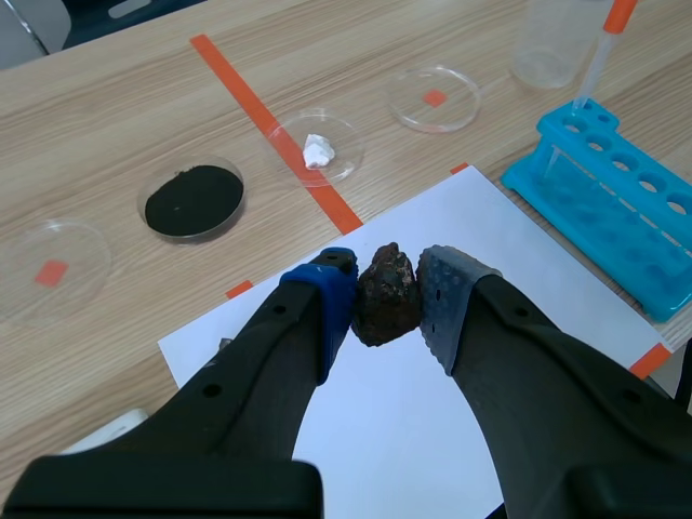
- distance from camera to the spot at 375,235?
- 34.3 cm from the camera.
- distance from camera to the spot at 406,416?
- 27.3 cm from the camera.
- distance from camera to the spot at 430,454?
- 26.1 cm from the camera.
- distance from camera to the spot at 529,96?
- 42.7 cm from the camera.
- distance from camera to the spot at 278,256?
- 33.4 cm from the camera.
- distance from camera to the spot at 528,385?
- 8.8 cm from the camera.
